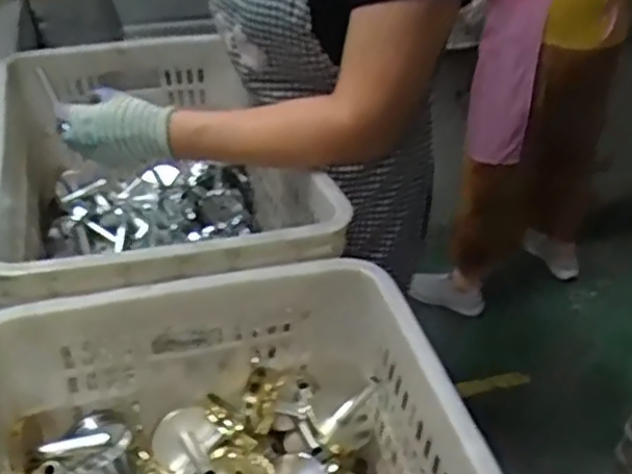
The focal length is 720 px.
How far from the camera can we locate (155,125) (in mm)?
744

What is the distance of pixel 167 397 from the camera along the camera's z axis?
0.644 metres

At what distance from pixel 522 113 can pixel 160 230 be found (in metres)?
0.671

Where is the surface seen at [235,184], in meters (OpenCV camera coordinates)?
(-0.118, -0.077, 1.056)

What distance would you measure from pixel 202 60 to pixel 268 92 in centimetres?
24.0

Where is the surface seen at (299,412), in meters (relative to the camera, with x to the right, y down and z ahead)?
(-0.015, 0.162, 0.663)

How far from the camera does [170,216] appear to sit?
3.460 ft

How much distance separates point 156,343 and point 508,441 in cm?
108.1

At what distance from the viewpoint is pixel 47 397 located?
61.1 centimetres

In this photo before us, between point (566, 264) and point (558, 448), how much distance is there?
40.8 cm

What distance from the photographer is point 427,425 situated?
0.538 metres

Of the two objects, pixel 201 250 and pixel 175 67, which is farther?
pixel 175 67

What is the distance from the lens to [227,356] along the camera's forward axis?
0.644 m

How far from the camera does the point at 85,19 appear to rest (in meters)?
1.608

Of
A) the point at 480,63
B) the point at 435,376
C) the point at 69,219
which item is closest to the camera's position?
the point at 435,376

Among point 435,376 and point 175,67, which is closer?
point 435,376

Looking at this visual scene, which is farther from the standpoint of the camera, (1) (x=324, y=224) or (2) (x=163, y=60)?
(2) (x=163, y=60)

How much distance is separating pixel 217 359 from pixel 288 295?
8.9 centimetres

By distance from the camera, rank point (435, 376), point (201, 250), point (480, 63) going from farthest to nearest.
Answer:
point (480, 63), point (201, 250), point (435, 376)

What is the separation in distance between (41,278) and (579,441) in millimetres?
1263

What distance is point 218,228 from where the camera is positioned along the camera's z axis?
1.024 meters

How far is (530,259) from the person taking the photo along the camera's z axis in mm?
1664

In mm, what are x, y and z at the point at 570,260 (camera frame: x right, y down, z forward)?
(578, 54, 1635)
